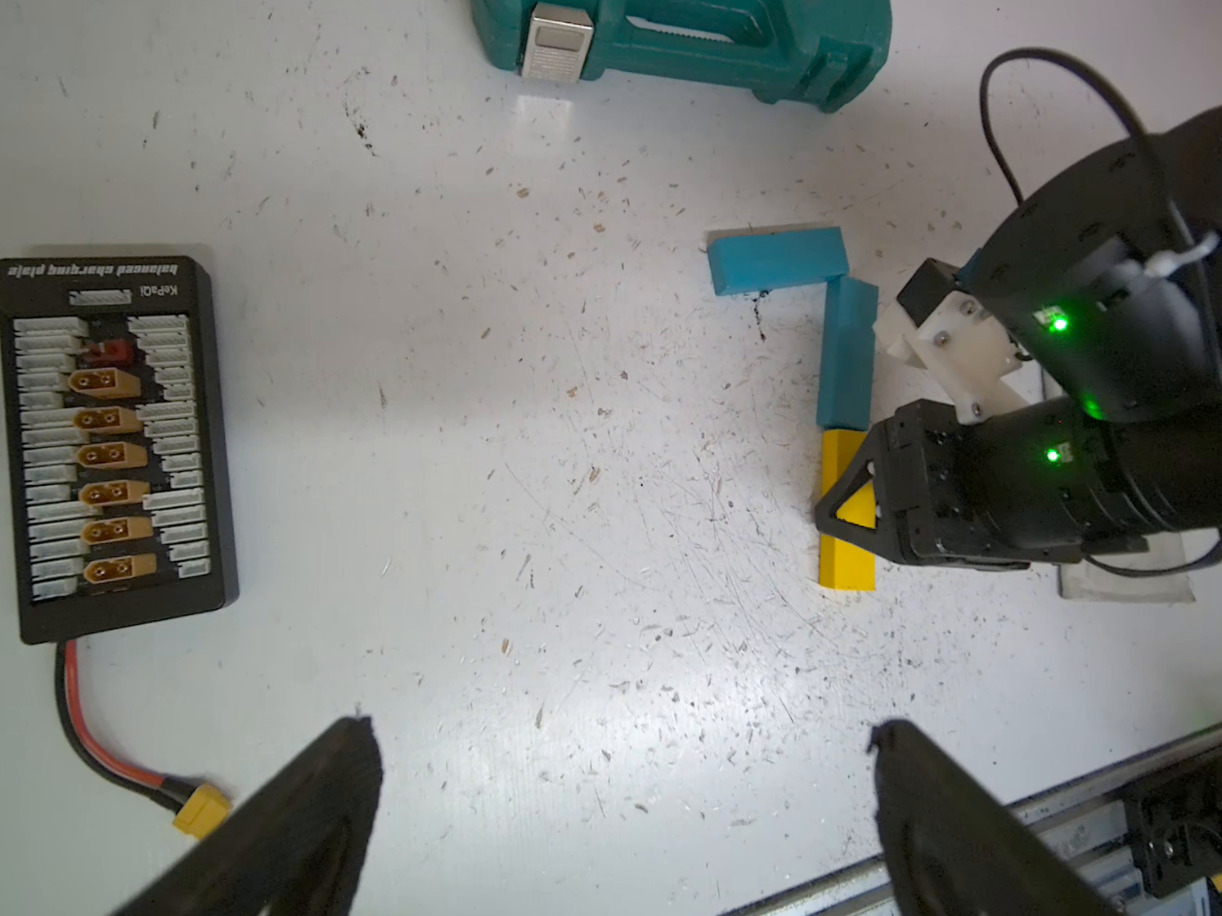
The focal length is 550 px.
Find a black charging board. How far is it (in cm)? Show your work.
Location: (123, 532)
Opposite edges: (103, 257), (129, 625)
Apparent size = √((129 - 103)² + (625 - 257)²) = 369 px
Physical size ≈ 14.2 cm
Distance = focal length · physical size / apparent size = 550 · 14.2 / 369 = 21.2 cm
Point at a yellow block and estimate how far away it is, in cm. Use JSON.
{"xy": [848, 567], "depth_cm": 33.2}
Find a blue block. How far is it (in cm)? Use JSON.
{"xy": [755, 263], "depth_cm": 33.1}
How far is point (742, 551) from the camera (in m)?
0.33
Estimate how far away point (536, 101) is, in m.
0.31
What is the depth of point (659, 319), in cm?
32.4
